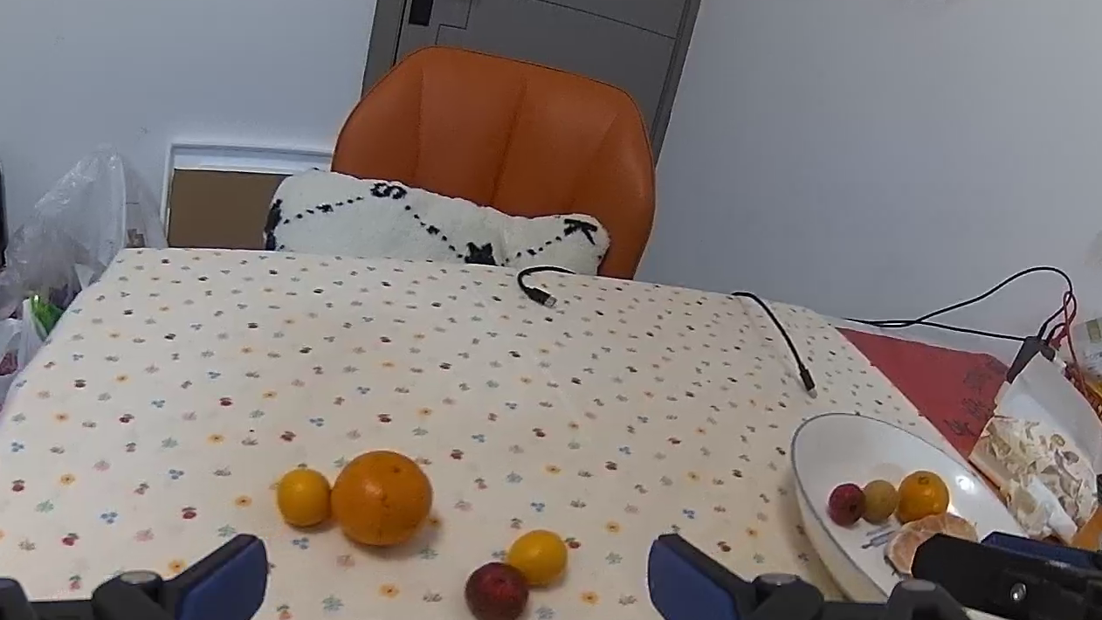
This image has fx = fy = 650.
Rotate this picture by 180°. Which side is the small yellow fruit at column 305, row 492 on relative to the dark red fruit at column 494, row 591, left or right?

right

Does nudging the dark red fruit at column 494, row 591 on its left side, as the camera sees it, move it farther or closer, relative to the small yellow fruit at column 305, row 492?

farther

